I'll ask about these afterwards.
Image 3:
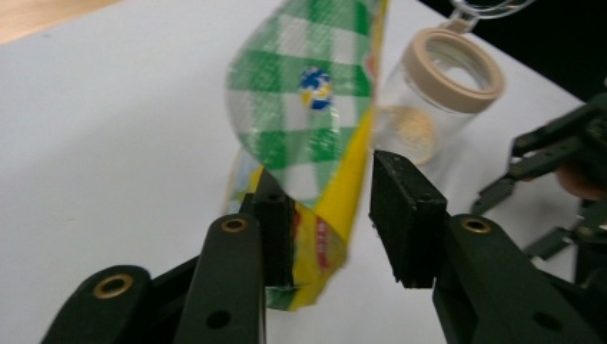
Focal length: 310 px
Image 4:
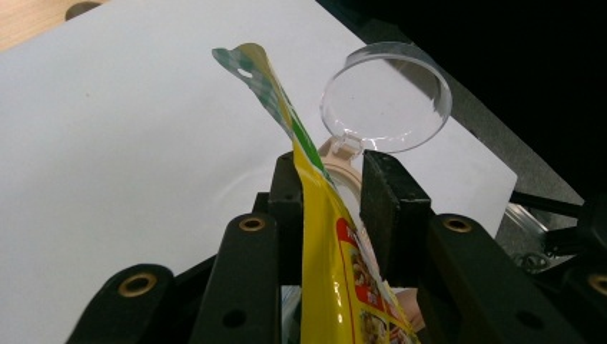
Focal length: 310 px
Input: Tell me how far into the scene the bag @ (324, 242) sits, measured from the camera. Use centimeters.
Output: The camera is 7.5 centimetres from the bag @ (324, 242).
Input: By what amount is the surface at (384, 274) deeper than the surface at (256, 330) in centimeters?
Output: Close to 3.7 centimetres.
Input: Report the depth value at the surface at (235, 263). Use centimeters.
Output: The surface at (235, 263) sits about 6.1 centimetres away.
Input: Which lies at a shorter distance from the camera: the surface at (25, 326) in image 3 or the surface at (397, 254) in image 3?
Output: The surface at (397, 254) in image 3.
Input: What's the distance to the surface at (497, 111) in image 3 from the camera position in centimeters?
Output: Estimated at 38.1 centimetres.
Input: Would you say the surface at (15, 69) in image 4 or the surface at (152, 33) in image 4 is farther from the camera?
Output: The surface at (152, 33) in image 4 lies farther out.
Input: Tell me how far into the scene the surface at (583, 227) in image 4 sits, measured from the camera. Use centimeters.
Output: Roughly 34.7 centimetres from the viewpoint.
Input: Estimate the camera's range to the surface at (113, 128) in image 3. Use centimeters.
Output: Maybe 24.0 centimetres.
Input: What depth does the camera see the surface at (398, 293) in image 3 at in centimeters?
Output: 23.2 centimetres.
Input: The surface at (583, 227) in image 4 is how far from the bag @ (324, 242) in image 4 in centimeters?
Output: The distance is about 41.5 centimetres.
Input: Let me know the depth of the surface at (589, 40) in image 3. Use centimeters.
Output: Its depth is about 90.1 centimetres.
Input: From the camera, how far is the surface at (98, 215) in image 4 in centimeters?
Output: Roughly 25.5 centimetres.
